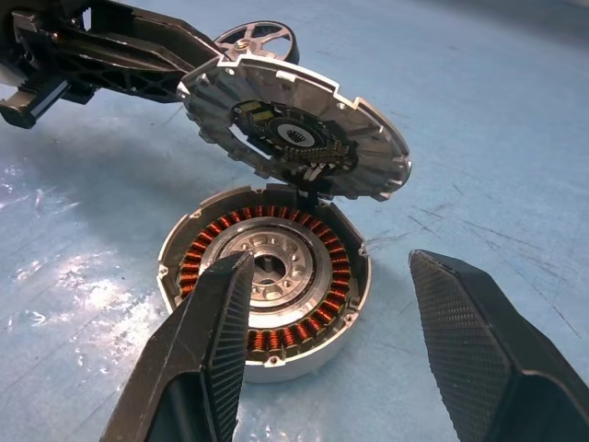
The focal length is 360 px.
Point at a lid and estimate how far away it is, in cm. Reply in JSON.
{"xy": [281, 119], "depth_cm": 13.5}
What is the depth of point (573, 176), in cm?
26.1
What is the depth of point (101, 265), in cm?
19.5
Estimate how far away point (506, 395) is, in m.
0.062
